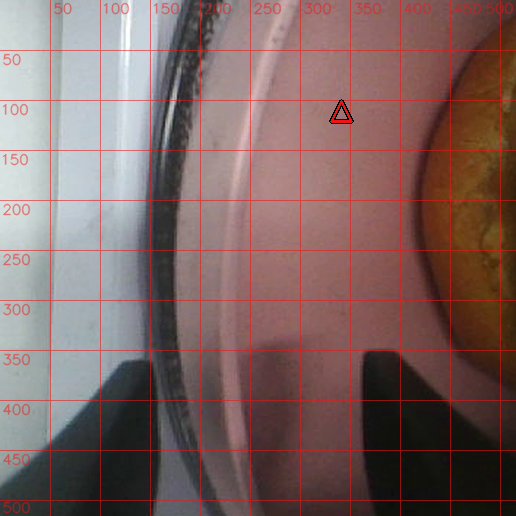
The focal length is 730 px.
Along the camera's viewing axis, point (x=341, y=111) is 0.158m out.
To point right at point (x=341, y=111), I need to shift 0.020m to the right and 0.037m up.
